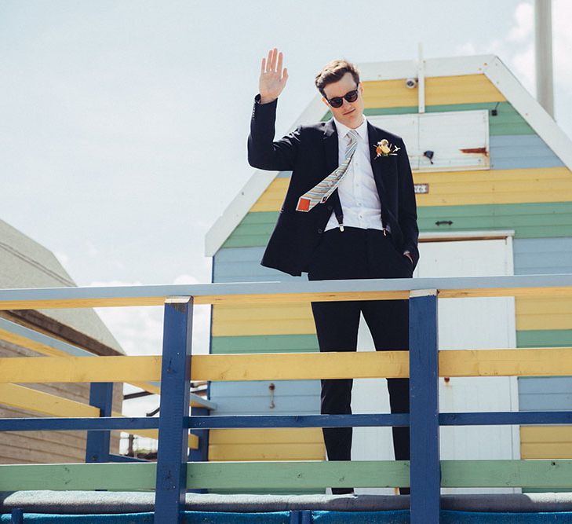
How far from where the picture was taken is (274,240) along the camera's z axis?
3.86 m

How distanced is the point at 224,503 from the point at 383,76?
213 inches

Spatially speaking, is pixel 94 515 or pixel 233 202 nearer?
pixel 94 515

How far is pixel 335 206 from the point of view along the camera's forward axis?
3838 millimetres

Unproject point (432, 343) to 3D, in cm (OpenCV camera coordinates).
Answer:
(58, 32, 331)

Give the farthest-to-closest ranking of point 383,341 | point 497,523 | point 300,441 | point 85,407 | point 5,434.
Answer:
point 5,434, point 300,441, point 85,407, point 383,341, point 497,523

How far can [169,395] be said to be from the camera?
3.43 m

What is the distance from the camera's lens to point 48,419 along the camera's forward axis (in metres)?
3.55

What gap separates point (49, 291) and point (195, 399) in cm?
342

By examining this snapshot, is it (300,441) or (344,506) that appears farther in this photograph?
(300,441)

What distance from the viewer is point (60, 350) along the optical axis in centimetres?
521

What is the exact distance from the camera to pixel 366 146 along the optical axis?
3.99 metres

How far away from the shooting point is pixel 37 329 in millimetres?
9258

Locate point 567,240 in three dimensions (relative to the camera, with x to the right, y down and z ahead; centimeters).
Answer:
(247, -19, 738)

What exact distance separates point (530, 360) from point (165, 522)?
5.16ft

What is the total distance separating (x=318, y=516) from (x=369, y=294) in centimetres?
91

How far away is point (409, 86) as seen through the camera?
25.8ft

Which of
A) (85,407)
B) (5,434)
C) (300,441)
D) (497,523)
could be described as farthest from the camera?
(5,434)

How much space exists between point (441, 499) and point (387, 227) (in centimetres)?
122

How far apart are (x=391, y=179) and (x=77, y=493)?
1959mm

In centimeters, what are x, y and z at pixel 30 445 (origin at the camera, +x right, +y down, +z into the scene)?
(-291, 209, 961)

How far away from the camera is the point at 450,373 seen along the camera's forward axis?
337 centimetres

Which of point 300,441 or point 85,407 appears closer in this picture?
point 85,407
